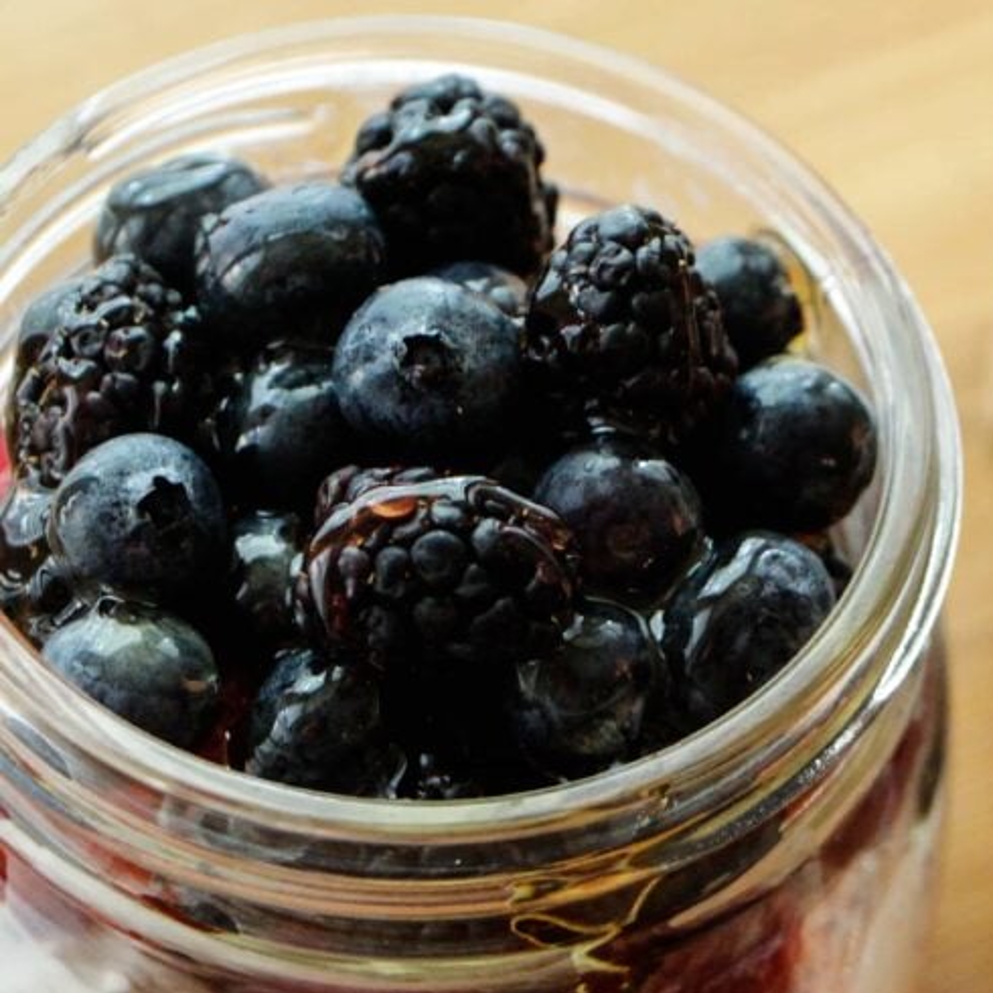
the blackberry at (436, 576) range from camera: 26.0 cm.
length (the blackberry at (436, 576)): 2.1 cm.
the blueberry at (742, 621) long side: 1.6 cm.
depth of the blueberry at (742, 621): 27.6 cm.
